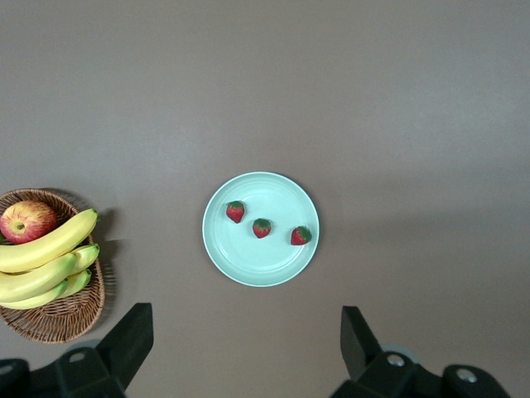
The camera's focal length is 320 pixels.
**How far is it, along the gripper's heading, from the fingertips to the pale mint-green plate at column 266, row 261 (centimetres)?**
40.2 cm.

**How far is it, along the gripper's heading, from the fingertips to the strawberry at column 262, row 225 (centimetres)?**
37.6 cm.

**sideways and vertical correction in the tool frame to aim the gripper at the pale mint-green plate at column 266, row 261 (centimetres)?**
0.7 cm to the right and 7.8 cm down.

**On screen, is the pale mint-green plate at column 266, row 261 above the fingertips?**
Yes.

